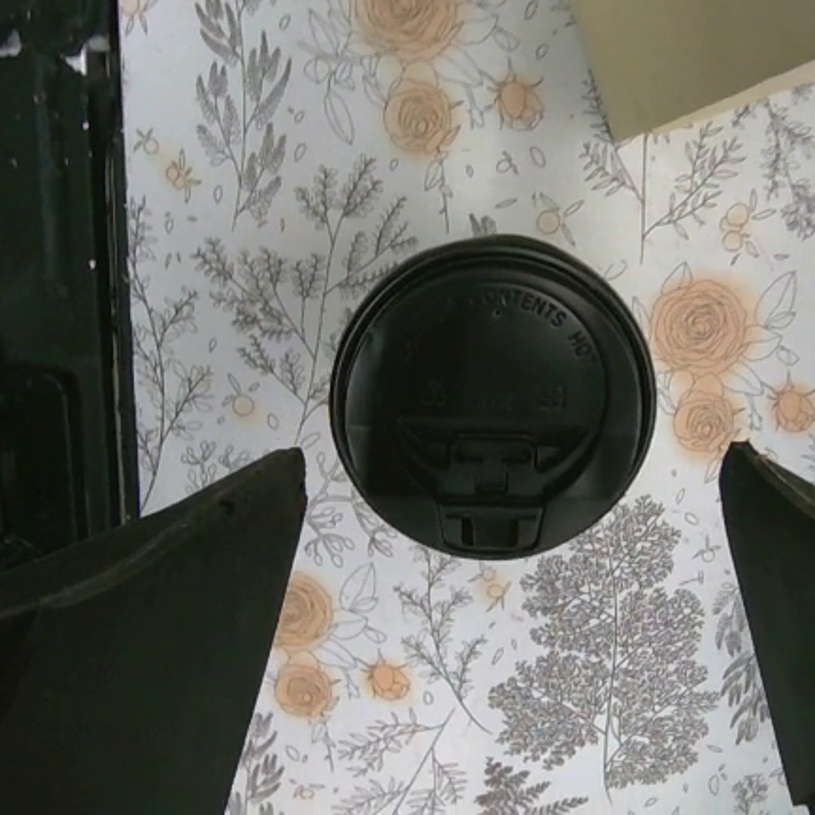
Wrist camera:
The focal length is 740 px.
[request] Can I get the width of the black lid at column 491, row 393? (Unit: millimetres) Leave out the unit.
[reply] 85
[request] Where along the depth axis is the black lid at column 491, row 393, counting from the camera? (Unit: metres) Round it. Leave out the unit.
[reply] 0.19
